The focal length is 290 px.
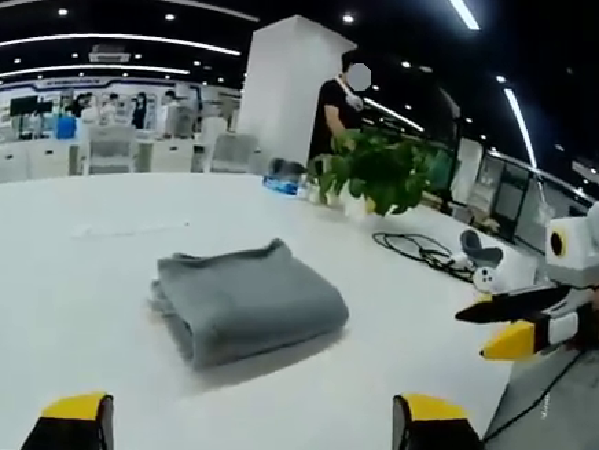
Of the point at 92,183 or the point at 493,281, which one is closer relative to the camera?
the point at 493,281

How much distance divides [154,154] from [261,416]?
2740 millimetres

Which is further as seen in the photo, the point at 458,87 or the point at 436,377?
the point at 458,87

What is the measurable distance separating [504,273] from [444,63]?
160.03 inches

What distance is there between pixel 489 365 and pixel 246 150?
119.32 inches

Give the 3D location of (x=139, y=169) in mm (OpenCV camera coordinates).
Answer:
(-1502, -573, 2465)

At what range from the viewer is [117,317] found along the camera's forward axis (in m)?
0.26

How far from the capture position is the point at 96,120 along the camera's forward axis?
2.55 metres

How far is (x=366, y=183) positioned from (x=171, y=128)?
3.12 metres

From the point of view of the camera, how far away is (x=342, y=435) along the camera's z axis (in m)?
0.19

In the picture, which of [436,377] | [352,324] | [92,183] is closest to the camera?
[436,377]

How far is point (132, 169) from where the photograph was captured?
93.31 inches

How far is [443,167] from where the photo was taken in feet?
6.24

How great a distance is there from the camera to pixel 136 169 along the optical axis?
245.1 centimetres

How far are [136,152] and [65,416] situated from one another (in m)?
2.85

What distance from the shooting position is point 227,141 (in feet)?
9.53

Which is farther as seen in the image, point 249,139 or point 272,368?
point 249,139

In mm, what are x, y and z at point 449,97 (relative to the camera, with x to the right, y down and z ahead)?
(1133, -979, 1820)

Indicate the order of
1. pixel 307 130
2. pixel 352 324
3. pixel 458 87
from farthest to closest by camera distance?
pixel 458 87
pixel 307 130
pixel 352 324

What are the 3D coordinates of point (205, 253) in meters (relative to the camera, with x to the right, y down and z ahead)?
(-0.152, 0.045, 0.453)

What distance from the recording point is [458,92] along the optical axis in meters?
4.13

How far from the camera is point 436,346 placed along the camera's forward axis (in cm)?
34.9

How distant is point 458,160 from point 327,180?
1.56 metres
